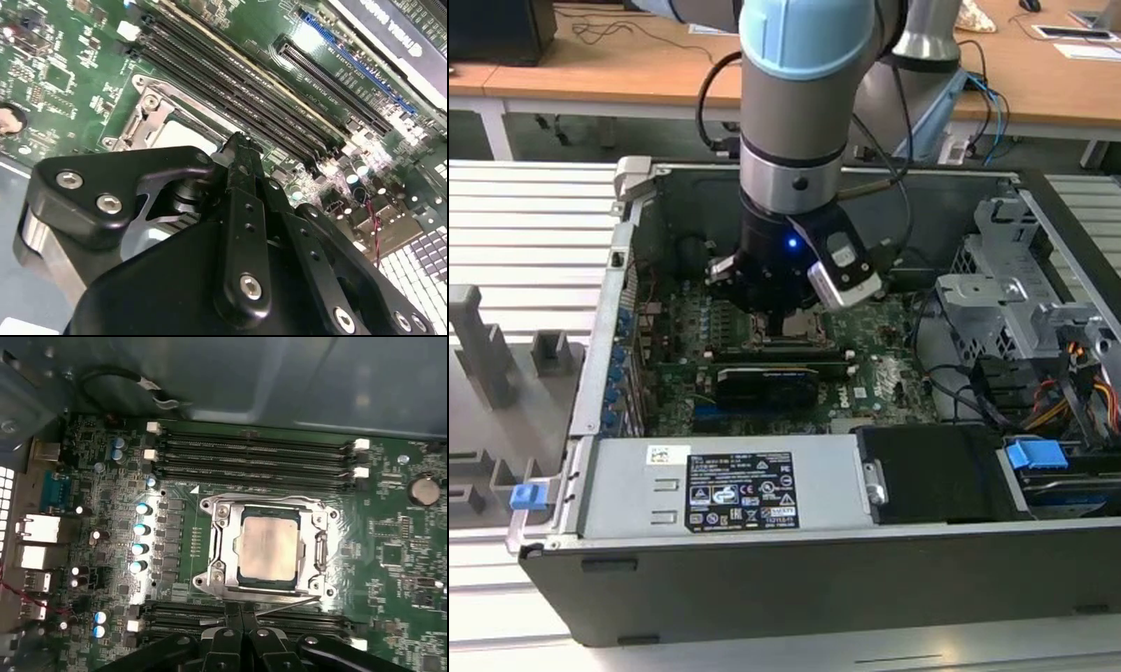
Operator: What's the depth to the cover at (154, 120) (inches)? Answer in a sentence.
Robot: The camera is 7.2 inches from the cover at (154, 120).
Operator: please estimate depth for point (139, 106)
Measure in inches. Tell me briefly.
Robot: Around 7.1 inches.
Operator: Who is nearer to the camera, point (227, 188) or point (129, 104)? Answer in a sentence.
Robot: That's point (227, 188).
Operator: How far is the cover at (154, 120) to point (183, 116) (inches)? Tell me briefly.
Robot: ~0.8 inches
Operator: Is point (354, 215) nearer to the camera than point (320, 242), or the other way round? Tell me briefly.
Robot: Going with point (320, 242).
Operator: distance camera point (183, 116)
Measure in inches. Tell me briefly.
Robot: 7.2 inches.
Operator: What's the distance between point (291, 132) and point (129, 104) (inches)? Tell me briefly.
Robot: 4.3 inches or so.
